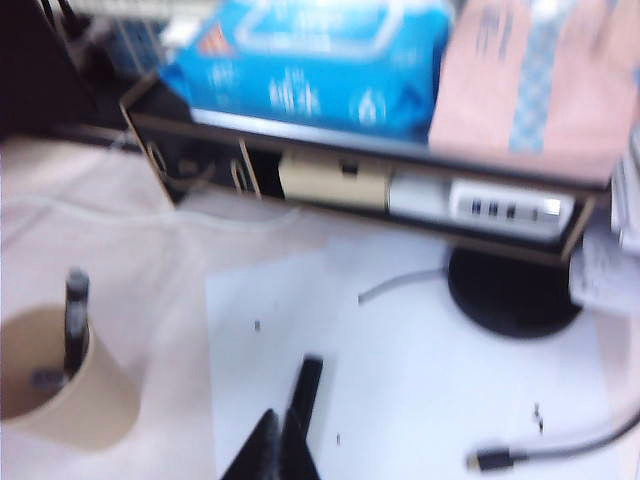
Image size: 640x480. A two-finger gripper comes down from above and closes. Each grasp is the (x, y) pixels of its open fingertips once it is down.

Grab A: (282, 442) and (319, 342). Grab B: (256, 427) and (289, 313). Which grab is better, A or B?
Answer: A

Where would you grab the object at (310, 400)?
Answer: [[282, 386], [333, 396]]

